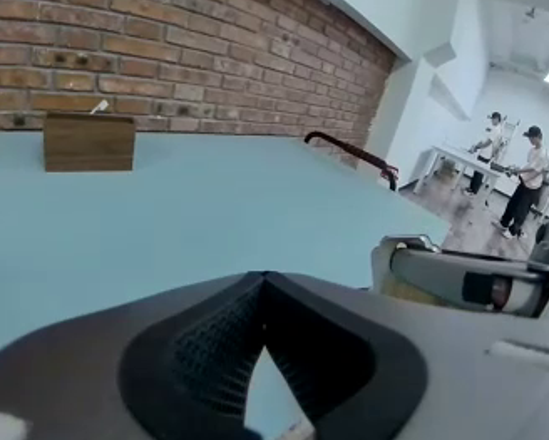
Estimate depth: the point at (456,109). Round it.

About 314 cm

Based on this photo, what's the distance between the point at (456,109) and the point at (121,214)? Round it.

About 439 cm

Could you estimate how far the point at (131,255) is from the camera? Round it.

About 34 cm

Can you measure the point at (285,171) to the point at (461,183)? Round it.

About 517 cm

Is the point at (467,49) less than 100 cm out from the lens?

Nope

